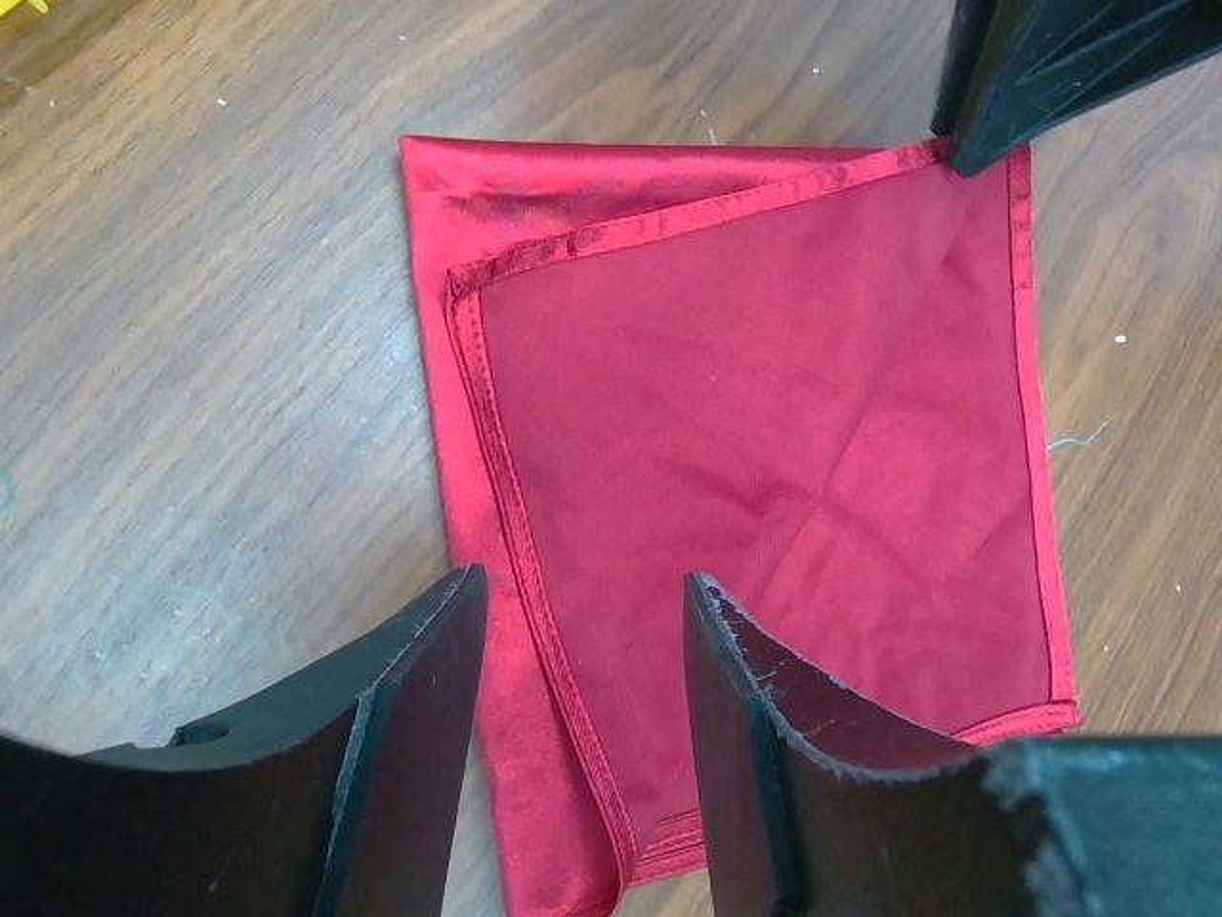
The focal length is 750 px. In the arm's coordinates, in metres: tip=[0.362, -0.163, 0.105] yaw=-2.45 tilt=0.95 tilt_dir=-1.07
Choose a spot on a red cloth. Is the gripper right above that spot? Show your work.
Red cloth: at (736, 363)
Going straight down, the gripper lands at: (520, 566)
Gap right in the picture ≈ 0.075 m
Gap up in the picture ≈ 0.069 m
Picture right, in the arm's axes = (cos(yaw), sin(yaw)) = (cos(-2.45), sin(-2.45)) = (-0.770, -0.638)
Picture up, in the arm's axes = (-sin(yaw), cos(yaw)) = (0.638, -0.770)
Move = gap right × picture right + gap up × picture up = 0.075 × (-0.770, -0.638) + 0.069 × (0.638, -0.770) = (-0.014, -0.101) m
Goal = tip + move = (0.362, -0.163) + (-0.014, -0.101) = (0.348, -0.264) m
Distance to move = √((-0.014)² + (-0.101)²) = 0.102 m
Lined up (within 0.02 m)? 0.102 ≥ 0.02, so no
